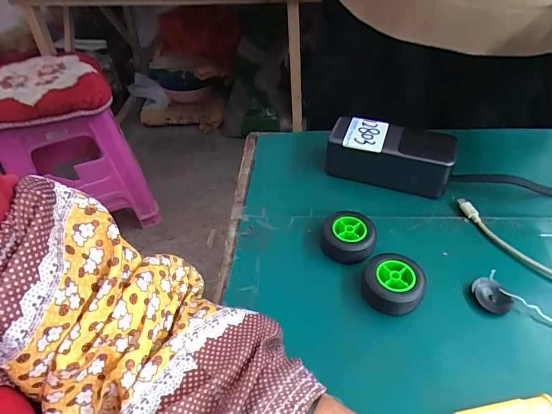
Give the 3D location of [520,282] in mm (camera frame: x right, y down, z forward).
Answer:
(205, 63, 318)

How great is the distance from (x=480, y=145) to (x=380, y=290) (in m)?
0.26

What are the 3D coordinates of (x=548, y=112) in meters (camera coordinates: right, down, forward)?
(0.345, -0.120, 0.479)

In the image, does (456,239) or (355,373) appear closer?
(355,373)

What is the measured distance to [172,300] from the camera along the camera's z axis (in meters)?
0.23

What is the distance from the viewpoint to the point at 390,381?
0.897ft

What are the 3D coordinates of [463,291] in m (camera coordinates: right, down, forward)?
(0.157, 0.071, 0.318)

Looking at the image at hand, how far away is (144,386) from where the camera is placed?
194mm

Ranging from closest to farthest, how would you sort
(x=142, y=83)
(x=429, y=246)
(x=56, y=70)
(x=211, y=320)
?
(x=211, y=320), (x=429, y=246), (x=56, y=70), (x=142, y=83)

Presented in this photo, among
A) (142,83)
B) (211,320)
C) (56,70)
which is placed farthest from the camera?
(142,83)

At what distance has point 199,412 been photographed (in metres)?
0.19

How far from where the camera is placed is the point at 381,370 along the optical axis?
27.9 cm

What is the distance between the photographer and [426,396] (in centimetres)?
26.3

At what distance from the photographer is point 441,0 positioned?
1.355ft

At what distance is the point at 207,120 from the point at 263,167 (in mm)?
1141

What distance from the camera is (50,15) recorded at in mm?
1336

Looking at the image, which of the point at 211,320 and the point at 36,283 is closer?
the point at 36,283

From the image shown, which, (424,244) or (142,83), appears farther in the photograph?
(142,83)

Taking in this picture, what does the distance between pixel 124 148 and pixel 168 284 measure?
1.00 metres

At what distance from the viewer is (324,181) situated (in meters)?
0.43

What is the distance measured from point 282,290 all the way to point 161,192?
1391mm

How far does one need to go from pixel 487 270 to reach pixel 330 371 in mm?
162

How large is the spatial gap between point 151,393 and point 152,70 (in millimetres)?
1458
